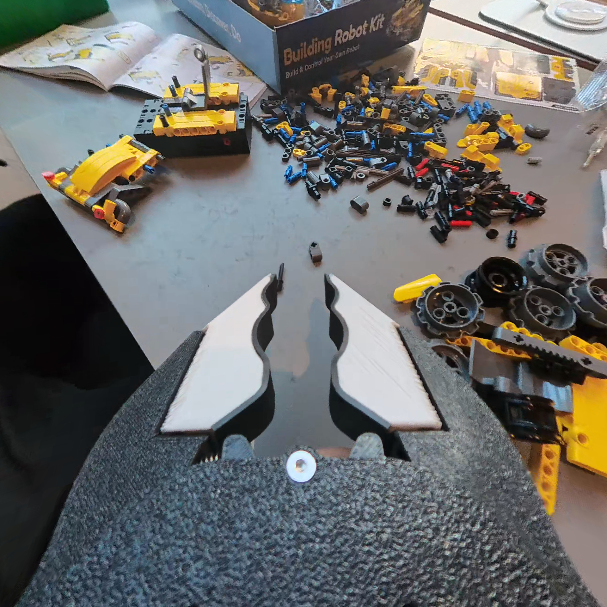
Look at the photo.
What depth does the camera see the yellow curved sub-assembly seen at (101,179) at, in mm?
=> 212 mm.
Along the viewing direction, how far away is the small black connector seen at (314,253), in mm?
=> 198 mm.
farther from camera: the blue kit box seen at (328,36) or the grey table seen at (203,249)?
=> The blue kit box.
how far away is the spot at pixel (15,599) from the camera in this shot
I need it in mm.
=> 182 mm.
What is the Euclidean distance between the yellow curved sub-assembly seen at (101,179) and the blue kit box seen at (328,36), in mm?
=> 278 mm.
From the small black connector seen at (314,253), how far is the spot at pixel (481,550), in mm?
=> 176 mm.
